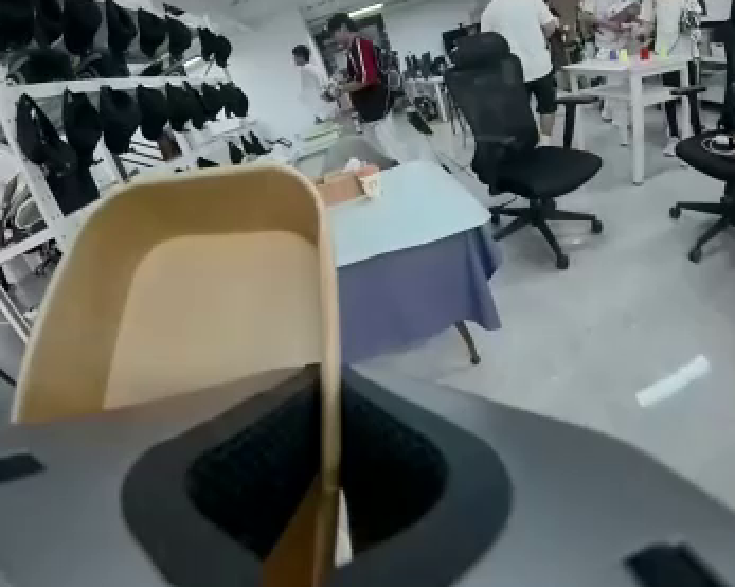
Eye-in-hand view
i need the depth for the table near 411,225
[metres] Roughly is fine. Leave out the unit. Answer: 0.92
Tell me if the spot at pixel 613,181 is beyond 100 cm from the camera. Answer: Yep.
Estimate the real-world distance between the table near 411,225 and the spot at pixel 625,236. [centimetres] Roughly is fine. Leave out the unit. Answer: 148
